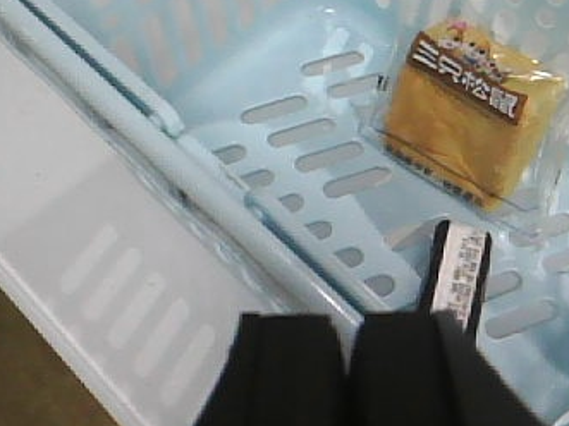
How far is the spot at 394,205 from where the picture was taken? about 44.7 centimetres
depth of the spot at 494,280 about 42.5 centimetres
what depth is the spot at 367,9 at about 49.0 centimetres
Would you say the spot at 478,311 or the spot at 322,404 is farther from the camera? the spot at 478,311
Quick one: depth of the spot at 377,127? about 46.8 centimetres
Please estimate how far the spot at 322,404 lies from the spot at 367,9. about 42.3 centimetres
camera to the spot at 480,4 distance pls about 42.0 centimetres
